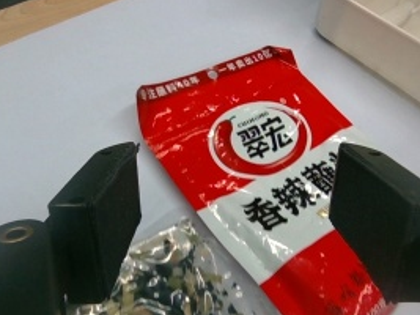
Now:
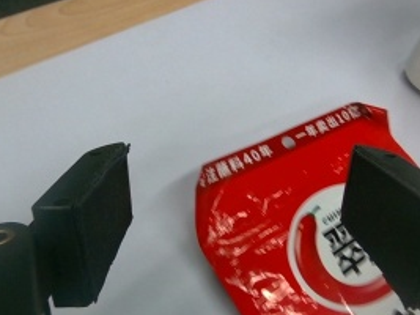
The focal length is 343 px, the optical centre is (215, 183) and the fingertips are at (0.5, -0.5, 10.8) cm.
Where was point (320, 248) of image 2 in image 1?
[233, 141]
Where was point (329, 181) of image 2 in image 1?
[245, 100]
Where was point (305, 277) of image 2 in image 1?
[221, 159]
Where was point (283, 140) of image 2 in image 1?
[209, 73]
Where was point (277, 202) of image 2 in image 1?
[202, 112]
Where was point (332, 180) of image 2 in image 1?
[248, 99]
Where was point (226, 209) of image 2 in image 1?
[162, 116]
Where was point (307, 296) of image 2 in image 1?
[221, 170]
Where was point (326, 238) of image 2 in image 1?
[239, 135]
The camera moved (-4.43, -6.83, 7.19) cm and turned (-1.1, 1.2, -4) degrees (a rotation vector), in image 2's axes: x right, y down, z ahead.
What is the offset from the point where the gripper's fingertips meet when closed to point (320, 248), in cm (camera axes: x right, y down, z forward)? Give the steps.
Match in image 1: (233, 141)
Lens distortion: small
Corrected for the turn = (233, 141) rotated by (1.1, -1.2, 4) degrees = (229, 135)
Shift in y = 135 - 248 = -113 px
Pixels from centre = 135 - 183 = -48 px
Depth = (focal length × move down - pixels from centre × move ahead) / shift = (343 × (-6.83) - (-48) × 7.19) / (-113) = (-2342.69 - (-345.12)) / (-113) = -1997.57 / (-113) = 17.7 cm
Right of the camera = (x - centre x) × depth / focal length = (320 - 215) × 17.7 / 343 = 5.4 cm
Down from the camera = (y - centre y) × depth / focal length = (248 - 183) × 17.7 / 343 = 3.4 cm
Offset = (right, down, depth) - fingertips = (5.4, 3.4, 17.7) - (0.5, -0.5, 10.8) = (4.9, 3.9, 6.9) cm
Would the fingertips close on that exact spot? no
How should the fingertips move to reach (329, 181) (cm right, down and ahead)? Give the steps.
Match in image 1: (245, 100)
Lens distortion: small
Corrected for the turn = (245, 100) rotated by (1.1, -1.2, 4) degrees = (244, 95)
Shift in y = 95 - 181 = -86 px
Pixels from centre = 95 - 183 = -88 px
Depth = (focal length × move down - pixels from centre × move ahead) / shift = (343 × (-6.83) - (-88) × 7.19) / (-86) = (-2342.69 - (-632.72)) / (-86) = -1709.97 / (-86) = 19.9 cm
Right of the camera = (x - centre x) × depth / focal length = (329 - 215) × 19.9 / 343 = 6.6 cm
Down from the camera = (y - centre y) × depth / focal length = (181 - 183) × 19.9 / 343 = -0.1 cm
Offset = (right, down, depth) - fingertips = (6.6, -0.1, 19.9) - (0.5, -0.5, 10.8) = (6.1, 0.4, 9.1) cm
Would the fingertips close on that exact spot? no
